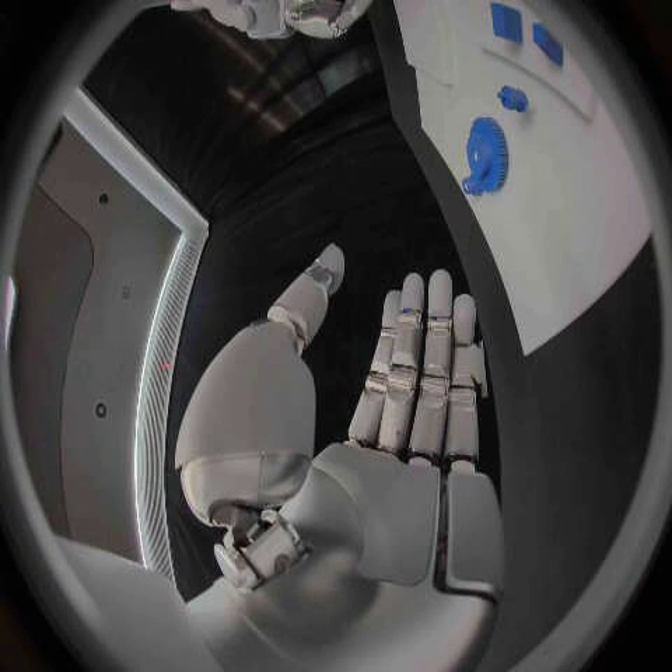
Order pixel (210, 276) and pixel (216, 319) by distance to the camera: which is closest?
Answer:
Pixel (216, 319).
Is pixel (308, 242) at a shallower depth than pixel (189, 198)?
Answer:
Yes.
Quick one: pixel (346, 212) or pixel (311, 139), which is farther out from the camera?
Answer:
Pixel (311, 139).
